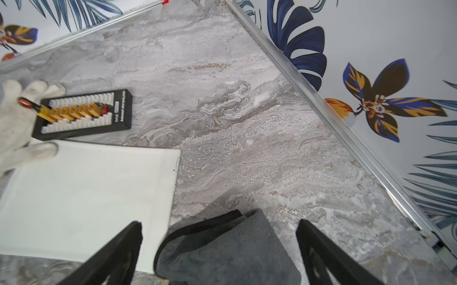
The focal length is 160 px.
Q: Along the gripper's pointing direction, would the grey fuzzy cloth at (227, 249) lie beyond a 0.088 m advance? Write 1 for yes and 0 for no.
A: 0
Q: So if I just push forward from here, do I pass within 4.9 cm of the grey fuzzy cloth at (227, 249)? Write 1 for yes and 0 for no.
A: 0
